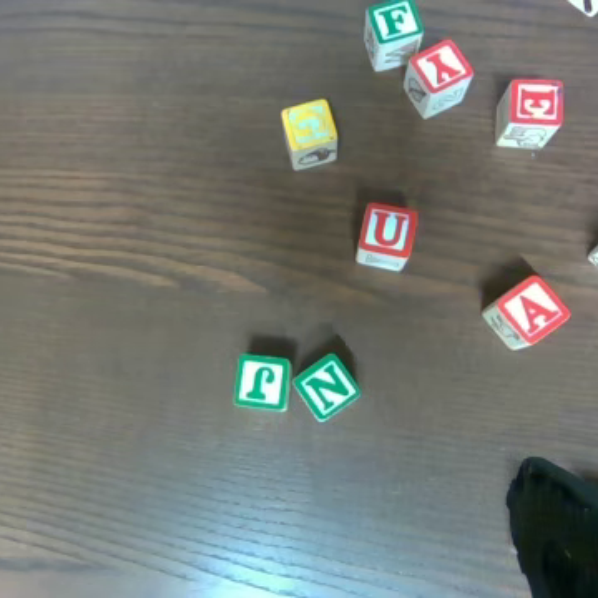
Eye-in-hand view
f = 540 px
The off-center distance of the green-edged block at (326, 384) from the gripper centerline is 4.8cm right.
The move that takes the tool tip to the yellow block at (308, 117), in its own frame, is 4.2cm right, 2.6cm up and 28.9cm forward.
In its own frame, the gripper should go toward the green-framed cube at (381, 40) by 9.0cm right and 7.0cm up.
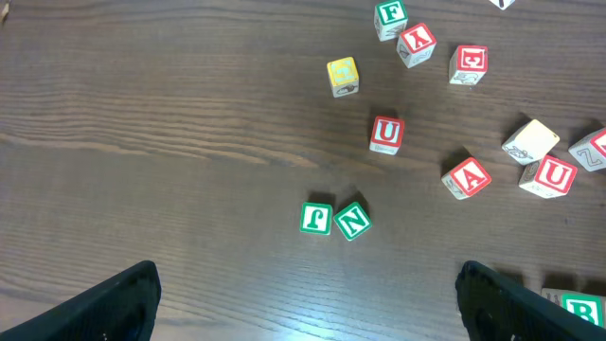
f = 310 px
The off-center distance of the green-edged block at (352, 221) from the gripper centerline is 4.8cm right.
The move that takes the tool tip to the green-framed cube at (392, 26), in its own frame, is 10.1cm right, 6.6cm up and 32.0cm forward.
